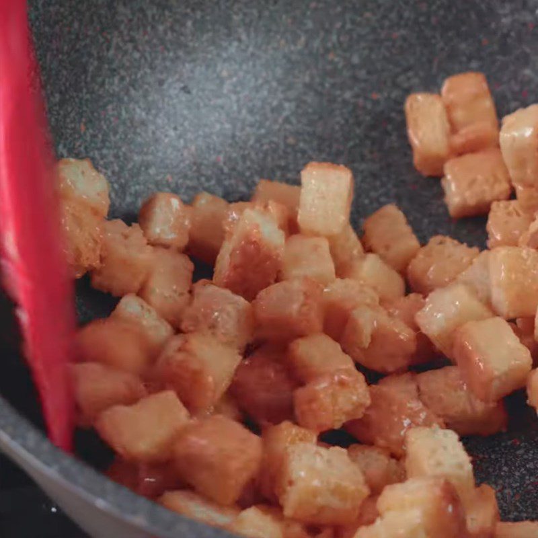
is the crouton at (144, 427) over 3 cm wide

Nope

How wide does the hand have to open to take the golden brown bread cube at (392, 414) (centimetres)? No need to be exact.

2

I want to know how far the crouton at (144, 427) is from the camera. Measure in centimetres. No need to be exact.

28

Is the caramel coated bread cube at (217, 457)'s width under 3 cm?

Yep

